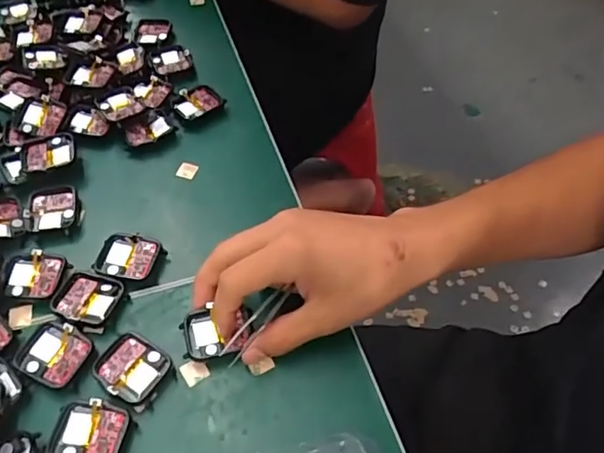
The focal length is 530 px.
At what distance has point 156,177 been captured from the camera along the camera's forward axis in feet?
1.429

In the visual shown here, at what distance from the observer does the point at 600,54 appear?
67.50 inches

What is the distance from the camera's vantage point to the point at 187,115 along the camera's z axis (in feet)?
1.561

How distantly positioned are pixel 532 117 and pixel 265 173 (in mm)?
1318

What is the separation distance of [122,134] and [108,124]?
14 mm

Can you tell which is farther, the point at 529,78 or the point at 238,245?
the point at 529,78

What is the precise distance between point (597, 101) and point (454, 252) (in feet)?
5.208

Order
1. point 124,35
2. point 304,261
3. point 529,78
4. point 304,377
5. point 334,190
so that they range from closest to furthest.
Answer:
point 304,261
point 304,377
point 124,35
point 334,190
point 529,78

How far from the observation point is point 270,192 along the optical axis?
17.26 inches

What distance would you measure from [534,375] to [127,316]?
0.335m

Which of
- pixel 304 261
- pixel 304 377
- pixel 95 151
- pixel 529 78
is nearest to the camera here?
pixel 304 261

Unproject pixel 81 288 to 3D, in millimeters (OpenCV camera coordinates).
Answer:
(-154, 43, 366)

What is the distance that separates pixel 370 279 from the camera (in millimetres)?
319

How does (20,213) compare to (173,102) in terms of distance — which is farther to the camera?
(173,102)

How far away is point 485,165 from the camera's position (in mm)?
1533

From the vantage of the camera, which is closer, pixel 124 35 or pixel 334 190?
pixel 124 35

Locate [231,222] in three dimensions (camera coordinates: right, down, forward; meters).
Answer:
(-0.056, -0.003, 0.422)

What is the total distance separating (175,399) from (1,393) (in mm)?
105

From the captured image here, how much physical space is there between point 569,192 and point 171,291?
300mm

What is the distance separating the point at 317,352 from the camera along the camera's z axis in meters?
0.354

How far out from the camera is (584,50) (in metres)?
1.703

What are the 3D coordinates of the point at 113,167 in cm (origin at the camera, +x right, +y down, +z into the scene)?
(-16.0, -5.0, 44.5)

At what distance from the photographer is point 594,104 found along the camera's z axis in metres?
1.650
